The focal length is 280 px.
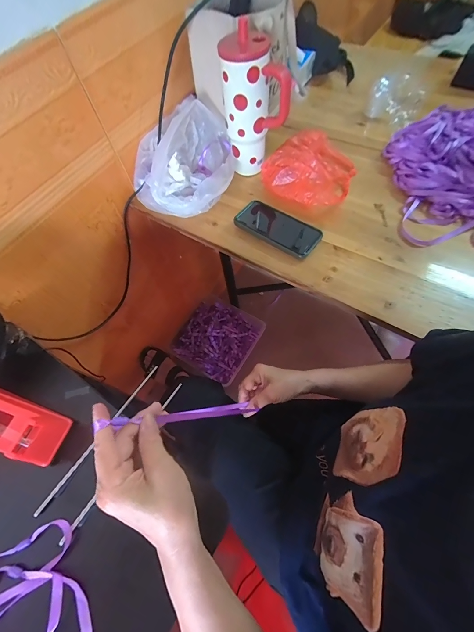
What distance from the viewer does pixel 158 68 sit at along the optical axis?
23.99 inches

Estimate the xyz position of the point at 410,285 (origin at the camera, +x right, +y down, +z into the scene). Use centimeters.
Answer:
(29.3, -5.2, 46.9)

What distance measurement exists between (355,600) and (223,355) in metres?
0.848

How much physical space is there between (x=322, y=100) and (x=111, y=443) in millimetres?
894

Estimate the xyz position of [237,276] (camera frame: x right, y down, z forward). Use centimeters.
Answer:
(0.1, -15.5, 108.5)

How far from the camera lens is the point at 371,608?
0.218 metres

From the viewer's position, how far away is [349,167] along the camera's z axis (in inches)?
24.03

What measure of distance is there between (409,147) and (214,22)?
1.455ft

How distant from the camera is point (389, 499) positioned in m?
0.242

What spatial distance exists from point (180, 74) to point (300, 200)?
1.254ft

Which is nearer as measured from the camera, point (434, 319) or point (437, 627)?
point (437, 627)

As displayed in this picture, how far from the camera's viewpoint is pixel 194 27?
55.2 centimetres

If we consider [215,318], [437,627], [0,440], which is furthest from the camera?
[215,318]

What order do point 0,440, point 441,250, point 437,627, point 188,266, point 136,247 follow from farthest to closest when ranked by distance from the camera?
1. point 188,266
2. point 136,247
3. point 441,250
4. point 0,440
5. point 437,627

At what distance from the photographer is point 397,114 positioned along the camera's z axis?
2.080 feet

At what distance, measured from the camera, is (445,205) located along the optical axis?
0.515 m

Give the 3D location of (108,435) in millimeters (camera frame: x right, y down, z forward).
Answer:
(-120, 111, 258)

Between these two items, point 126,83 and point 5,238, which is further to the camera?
point 126,83

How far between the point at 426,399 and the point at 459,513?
4.47 inches

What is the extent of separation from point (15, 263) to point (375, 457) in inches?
24.61

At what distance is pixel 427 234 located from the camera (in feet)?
1.710

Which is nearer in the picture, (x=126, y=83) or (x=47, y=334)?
(x=126, y=83)

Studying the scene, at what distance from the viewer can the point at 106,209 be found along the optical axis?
0.600m
